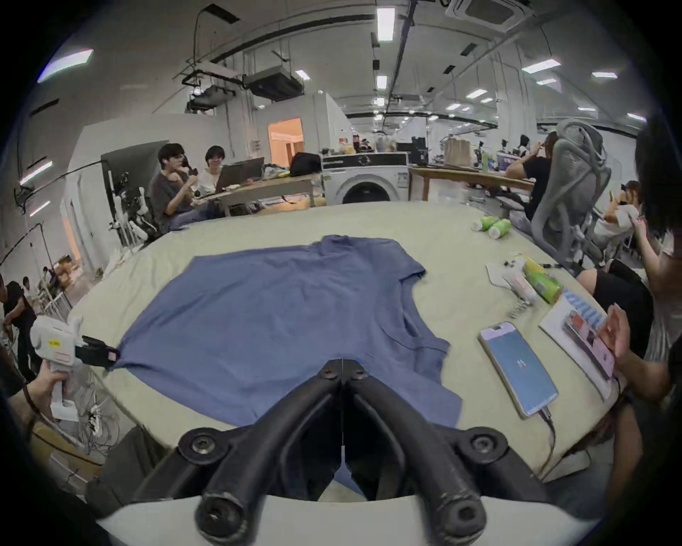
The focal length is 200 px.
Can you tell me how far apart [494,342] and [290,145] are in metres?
6.85

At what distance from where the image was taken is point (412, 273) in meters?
0.38

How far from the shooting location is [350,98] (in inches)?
228.51

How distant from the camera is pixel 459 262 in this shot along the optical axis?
1.396 feet

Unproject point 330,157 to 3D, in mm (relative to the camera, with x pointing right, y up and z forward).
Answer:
(-69, 788, 1235)

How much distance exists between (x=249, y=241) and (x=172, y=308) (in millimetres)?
392

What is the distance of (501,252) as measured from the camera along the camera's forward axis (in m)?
0.46

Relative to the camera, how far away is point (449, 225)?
65.7 cm

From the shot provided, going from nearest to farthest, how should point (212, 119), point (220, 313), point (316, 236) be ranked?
point (220, 313), point (316, 236), point (212, 119)

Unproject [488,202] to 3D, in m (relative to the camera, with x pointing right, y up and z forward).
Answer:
(3.100, 1.500, 3.355)

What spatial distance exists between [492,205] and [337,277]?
13.828 ft

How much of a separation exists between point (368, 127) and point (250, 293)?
8.45 m

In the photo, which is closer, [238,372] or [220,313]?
[238,372]

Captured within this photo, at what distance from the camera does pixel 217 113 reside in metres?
4.06

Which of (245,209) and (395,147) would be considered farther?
(245,209)

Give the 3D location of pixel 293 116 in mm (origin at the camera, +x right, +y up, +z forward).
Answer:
(-1444, 4747, 4798)

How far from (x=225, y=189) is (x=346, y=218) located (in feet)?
3.33

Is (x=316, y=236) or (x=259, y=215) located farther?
(x=259, y=215)

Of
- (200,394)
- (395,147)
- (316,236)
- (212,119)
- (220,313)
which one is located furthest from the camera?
(212,119)

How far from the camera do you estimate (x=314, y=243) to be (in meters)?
0.55

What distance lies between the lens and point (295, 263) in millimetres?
470

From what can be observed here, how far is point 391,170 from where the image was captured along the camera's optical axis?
47.61 inches

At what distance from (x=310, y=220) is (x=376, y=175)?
2.296 feet
